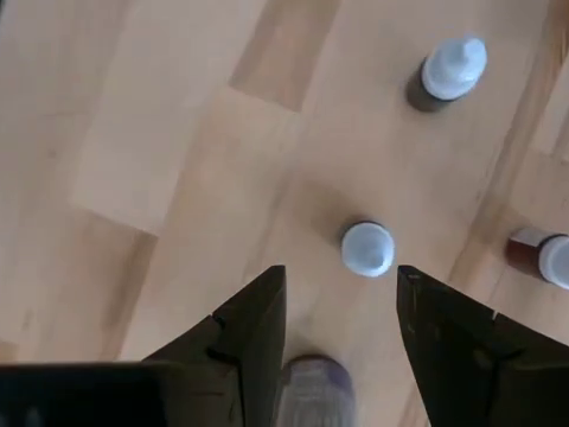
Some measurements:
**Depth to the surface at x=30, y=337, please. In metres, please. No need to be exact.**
I'd estimate 0.18m.

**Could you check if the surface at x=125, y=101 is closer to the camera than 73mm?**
No

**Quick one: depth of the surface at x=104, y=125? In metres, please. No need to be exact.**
Its depth is about 0.16m.

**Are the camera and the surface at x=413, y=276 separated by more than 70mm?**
Yes

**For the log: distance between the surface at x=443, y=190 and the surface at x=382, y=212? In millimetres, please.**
It's about 27mm.

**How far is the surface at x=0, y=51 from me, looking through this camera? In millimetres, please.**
Roughly 167mm from the viewpoint.

